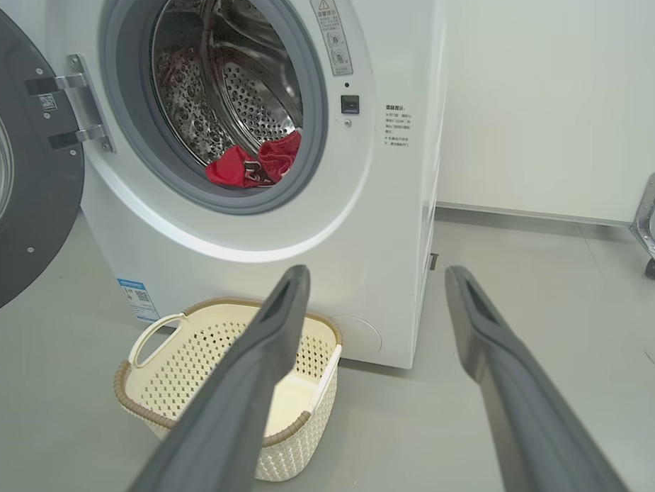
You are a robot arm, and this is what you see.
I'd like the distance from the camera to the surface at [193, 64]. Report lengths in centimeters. 70.8 cm
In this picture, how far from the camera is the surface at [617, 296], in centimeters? 71.7 cm
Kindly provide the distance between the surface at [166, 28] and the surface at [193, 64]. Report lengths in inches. 7.7 in
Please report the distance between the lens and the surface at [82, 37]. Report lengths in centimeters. 44.9 cm
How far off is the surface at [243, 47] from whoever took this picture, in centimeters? 70.9 cm
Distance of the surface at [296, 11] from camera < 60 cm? yes
